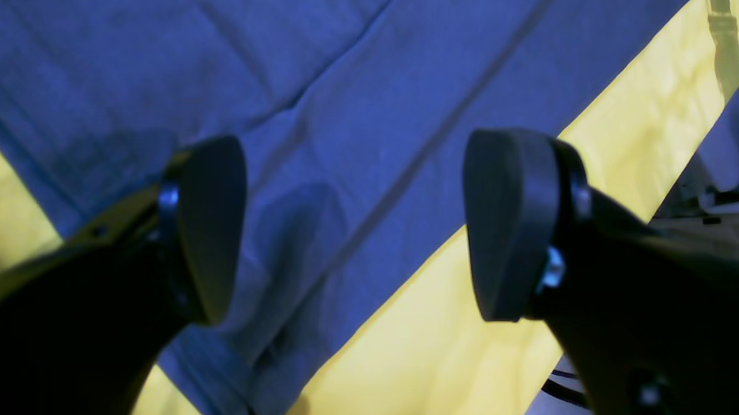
i need the depth for the hem at (3, 113)
Use cm. Return JSON.
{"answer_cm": 12.1}
Which sits further from the lens, the spot at pixel (410, 142) or the spot at pixel (482, 147)? Return JSON.
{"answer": "spot at pixel (410, 142)"}
How far from the camera would you say the spot at pixel (580, 89) is in cm? Return JSON.
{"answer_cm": 30.4}
Looking at this photo, is the spot at pixel (175, 99) or the spot at pixel (334, 177) farther from where the picture was taken? Return JSON.
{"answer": "spot at pixel (334, 177)"}
